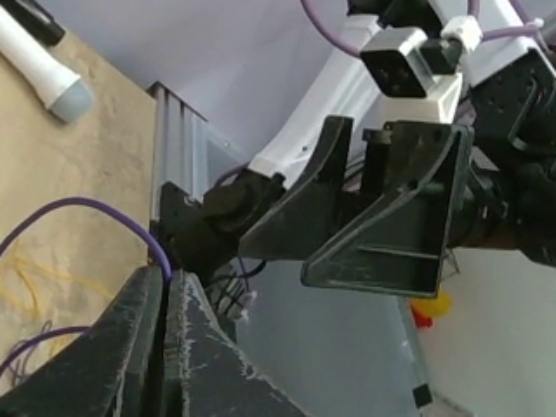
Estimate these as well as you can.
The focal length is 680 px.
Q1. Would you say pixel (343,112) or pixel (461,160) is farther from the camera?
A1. pixel (343,112)

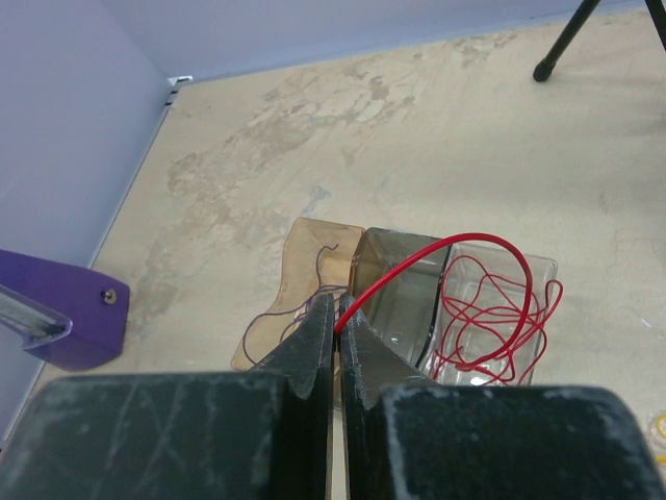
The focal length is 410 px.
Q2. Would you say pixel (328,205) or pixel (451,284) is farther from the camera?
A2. pixel (328,205)

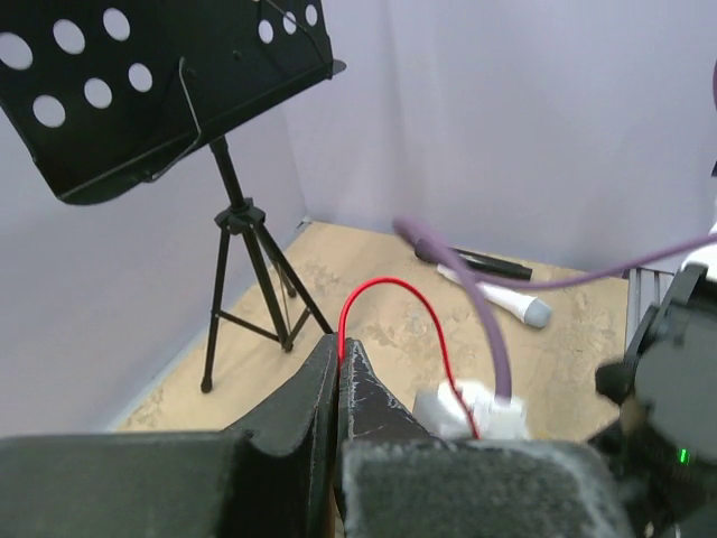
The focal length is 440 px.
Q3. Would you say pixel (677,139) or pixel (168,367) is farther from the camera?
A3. pixel (168,367)

